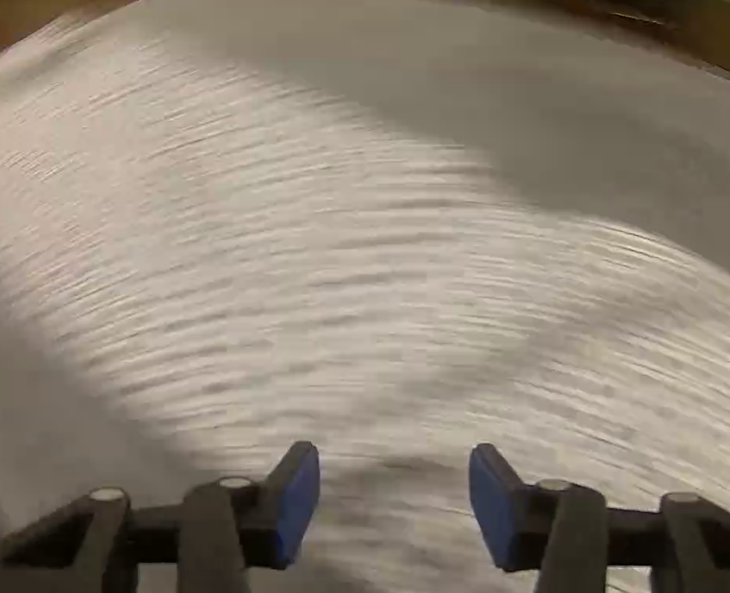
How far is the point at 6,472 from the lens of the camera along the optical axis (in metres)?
0.228

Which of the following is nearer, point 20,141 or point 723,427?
point 723,427

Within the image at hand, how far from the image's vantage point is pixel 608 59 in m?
0.515

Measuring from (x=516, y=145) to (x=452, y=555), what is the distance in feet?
0.972

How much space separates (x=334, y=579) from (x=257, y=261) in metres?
0.182

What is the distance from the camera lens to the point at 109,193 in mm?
379

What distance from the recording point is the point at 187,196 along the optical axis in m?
0.371

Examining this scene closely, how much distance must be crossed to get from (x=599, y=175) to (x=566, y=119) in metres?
0.079

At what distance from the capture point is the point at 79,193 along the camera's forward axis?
1.256ft

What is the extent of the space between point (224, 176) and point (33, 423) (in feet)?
0.678

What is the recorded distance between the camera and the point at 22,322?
29.6cm

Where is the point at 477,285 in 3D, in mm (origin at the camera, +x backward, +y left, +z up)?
(-307, -60, 6)

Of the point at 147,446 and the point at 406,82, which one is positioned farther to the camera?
the point at 406,82

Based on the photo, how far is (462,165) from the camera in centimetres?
38.3

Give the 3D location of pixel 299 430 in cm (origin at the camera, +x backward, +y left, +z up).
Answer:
(-24.9, 2.9, -5.8)

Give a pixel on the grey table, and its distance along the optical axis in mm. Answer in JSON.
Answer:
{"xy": [624, 108], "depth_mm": 447}

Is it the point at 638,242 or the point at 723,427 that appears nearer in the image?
the point at 723,427

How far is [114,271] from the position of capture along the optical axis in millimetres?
324
